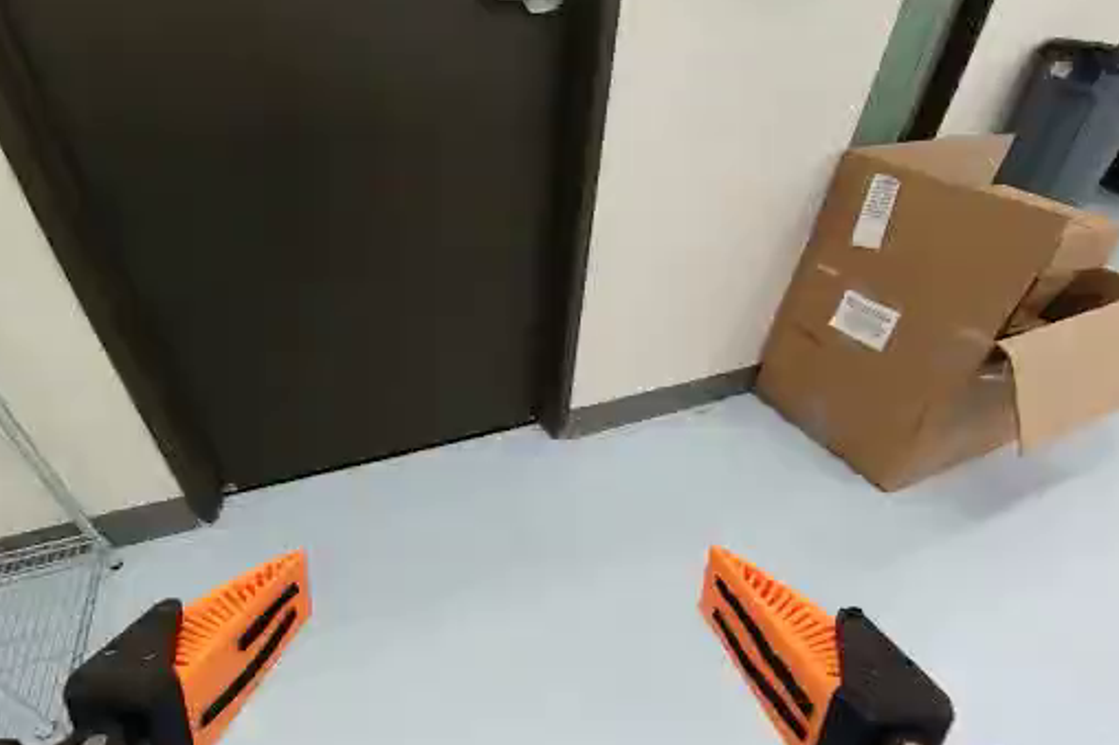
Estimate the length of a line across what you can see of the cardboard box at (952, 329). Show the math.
True size ≈ 81.5 cm
Opposite edges: (895, 145), (991, 451)
Apparent size = sqrt((991 - 895)^2 + (451 - 145)^2) = 321 px
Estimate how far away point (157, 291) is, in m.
1.002
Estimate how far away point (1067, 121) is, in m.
2.272
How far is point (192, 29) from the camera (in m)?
0.820
